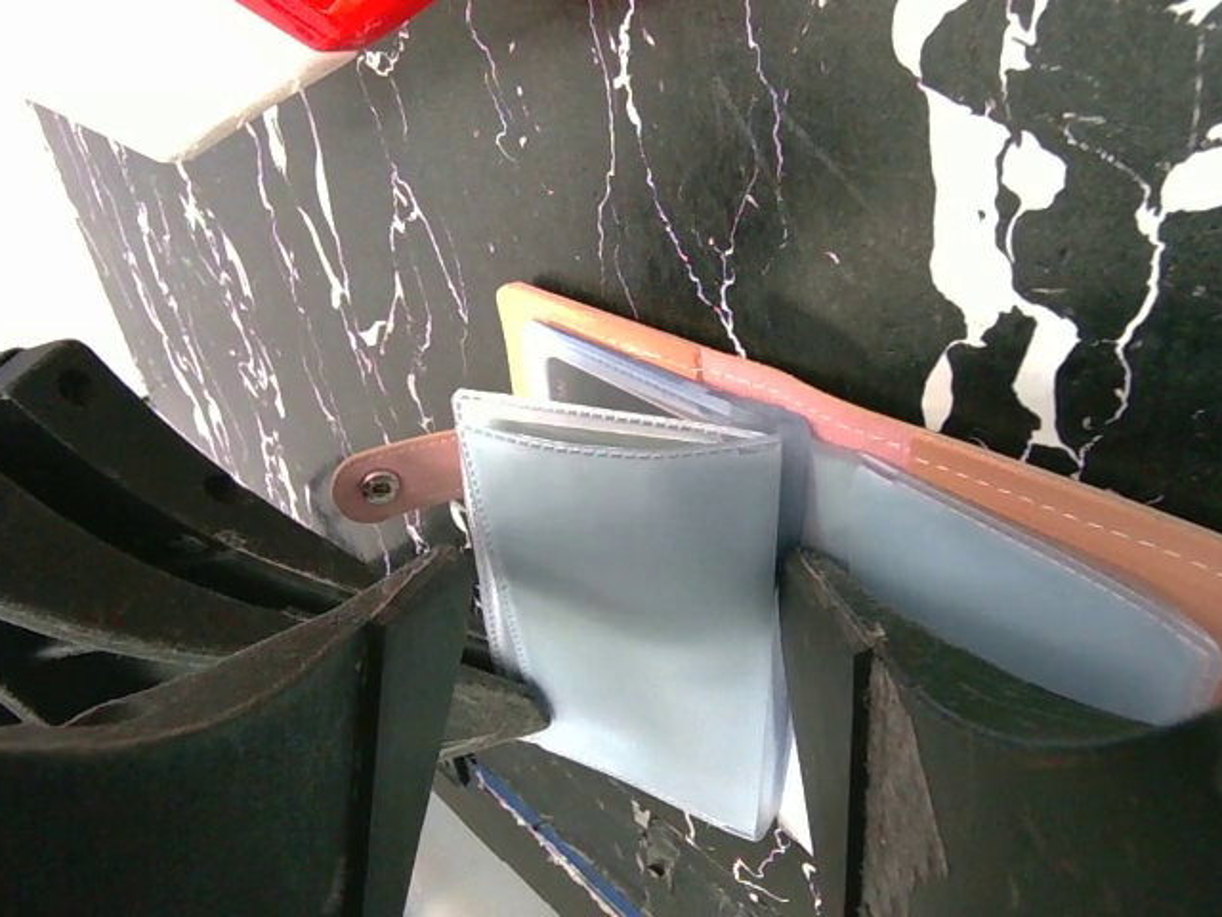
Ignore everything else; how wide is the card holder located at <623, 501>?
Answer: I'd put it at 5.5 cm.
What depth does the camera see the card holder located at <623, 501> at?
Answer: Roughly 13.5 cm.
